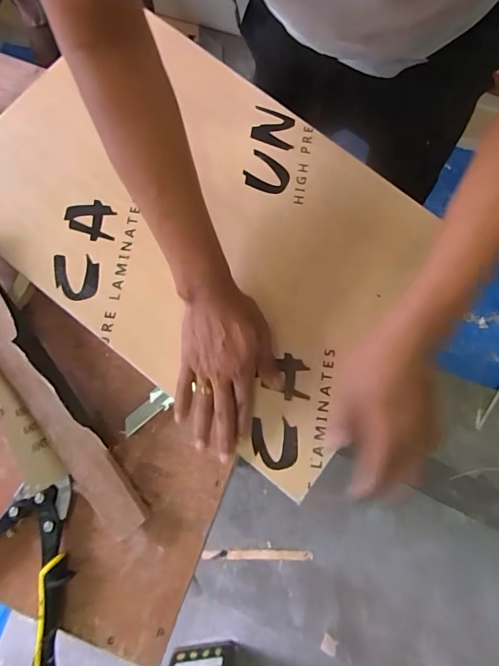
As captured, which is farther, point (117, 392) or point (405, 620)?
point (405, 620)

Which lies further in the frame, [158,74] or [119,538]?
[119,538]

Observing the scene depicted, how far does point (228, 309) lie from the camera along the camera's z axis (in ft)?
1.389

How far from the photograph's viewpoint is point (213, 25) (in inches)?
38.00

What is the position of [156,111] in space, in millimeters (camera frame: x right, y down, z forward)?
(-84, -202, 338)

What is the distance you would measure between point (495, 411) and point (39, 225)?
1306 mm

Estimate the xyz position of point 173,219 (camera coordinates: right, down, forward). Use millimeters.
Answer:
(-73, -115, 382)

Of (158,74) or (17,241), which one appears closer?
(158,74)

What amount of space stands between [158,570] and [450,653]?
1.054 metres

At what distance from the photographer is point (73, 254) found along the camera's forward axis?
48.9cm

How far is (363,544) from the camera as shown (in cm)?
121.1

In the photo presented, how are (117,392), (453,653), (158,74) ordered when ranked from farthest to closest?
(453,653), (117,392), (158,74)

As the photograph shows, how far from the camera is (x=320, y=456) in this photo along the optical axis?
46.9cm

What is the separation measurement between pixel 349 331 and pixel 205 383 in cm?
17.3

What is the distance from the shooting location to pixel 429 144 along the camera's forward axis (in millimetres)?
595

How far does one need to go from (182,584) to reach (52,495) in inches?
6.76

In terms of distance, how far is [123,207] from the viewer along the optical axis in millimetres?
485

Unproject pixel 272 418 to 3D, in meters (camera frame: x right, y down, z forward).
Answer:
(0.029, 0.087, 0.472)

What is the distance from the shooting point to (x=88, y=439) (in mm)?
492

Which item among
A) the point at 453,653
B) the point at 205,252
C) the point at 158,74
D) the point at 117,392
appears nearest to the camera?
the point at 158,74

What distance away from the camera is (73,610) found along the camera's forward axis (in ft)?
1.689

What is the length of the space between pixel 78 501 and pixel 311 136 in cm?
51.5

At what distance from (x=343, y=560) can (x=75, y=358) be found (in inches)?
40.26
